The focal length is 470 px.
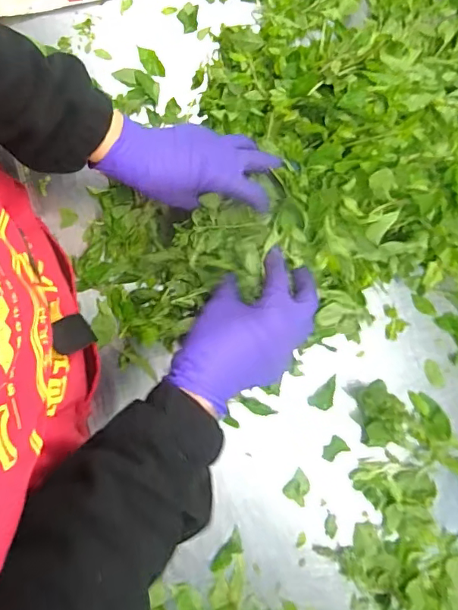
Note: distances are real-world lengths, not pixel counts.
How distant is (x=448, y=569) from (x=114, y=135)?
557mm

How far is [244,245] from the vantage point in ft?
1.630

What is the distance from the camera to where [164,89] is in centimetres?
53.5

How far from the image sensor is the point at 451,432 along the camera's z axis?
2.093 ft

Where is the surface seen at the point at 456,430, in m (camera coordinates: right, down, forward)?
(0.228, 0.108, 0.645)

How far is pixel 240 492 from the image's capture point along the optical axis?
602mm

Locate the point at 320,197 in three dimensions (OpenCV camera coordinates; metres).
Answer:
(0.088, -0.117, 0.496)

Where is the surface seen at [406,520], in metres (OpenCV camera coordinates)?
(0.164, 0.193, 0.635)

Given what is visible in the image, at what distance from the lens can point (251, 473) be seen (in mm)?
603

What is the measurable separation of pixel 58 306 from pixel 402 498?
0.414m

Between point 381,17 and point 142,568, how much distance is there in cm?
61.5

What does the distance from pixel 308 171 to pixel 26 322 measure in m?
0.333

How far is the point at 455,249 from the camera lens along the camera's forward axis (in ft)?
1.897

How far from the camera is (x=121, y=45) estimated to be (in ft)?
1.679

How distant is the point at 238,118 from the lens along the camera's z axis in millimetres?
510

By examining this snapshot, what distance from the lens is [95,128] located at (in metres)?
0.354

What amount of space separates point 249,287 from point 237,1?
374 millimetres
